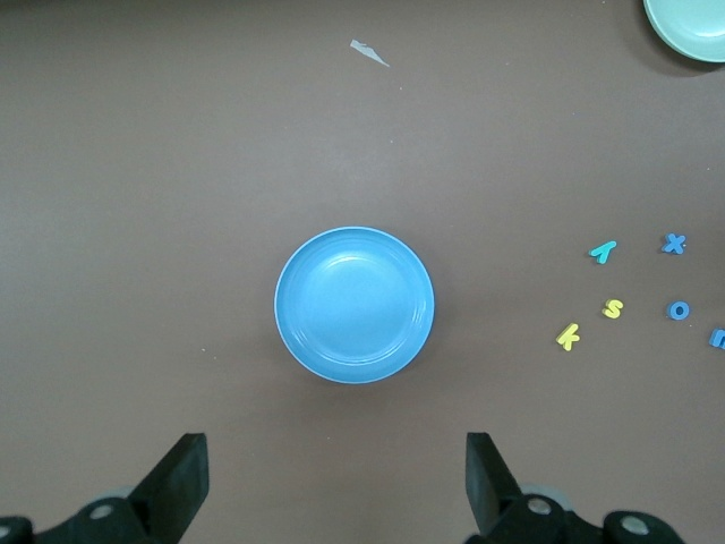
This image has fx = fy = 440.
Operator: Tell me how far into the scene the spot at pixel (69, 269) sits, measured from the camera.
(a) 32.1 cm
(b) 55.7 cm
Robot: (b) 55.7 cm
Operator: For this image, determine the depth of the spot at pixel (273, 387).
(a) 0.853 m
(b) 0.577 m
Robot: (b) 0.577 m
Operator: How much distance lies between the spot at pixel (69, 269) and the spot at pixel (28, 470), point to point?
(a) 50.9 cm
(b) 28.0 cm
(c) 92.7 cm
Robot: (b) 28.0 cm
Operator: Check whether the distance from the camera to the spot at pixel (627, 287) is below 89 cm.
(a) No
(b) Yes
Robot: (b) Yes
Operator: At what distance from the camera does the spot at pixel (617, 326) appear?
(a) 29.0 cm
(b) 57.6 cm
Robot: (b) 57.6 cm
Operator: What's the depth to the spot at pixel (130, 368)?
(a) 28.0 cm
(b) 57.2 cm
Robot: (b) 57.2 cm
